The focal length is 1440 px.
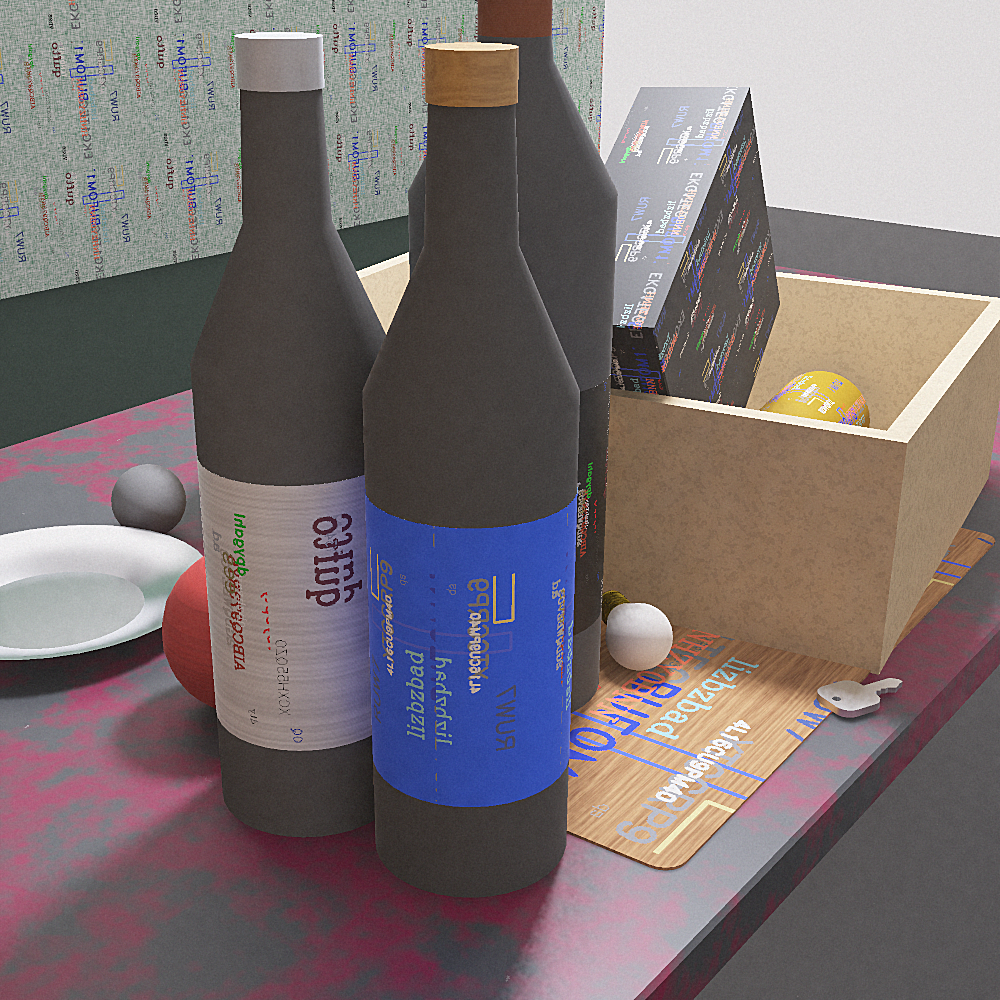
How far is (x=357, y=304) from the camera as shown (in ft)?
1.698

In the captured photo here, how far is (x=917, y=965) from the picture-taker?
1538 mm

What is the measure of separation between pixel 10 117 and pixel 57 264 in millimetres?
442

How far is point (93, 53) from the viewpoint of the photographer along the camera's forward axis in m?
4.161

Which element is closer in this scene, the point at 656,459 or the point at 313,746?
the point at 313,746

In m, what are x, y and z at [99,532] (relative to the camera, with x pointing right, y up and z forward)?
(-0.227, -0.018, 0.815)

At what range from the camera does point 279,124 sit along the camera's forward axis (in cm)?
49.0

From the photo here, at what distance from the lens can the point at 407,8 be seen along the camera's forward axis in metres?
5.067

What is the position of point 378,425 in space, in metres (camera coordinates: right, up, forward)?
(-0.041, 0.025, 0.484)

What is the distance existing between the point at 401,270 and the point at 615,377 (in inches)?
12.22

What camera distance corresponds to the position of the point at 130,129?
4.321 metres

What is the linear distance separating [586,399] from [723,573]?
0.158 metres

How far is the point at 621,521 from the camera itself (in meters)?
0.739

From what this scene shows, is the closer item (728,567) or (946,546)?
(728,567)

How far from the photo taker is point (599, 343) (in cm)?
60.5

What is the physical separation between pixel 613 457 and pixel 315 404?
10.02 inches

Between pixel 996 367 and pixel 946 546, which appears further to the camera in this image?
pixel 996 367
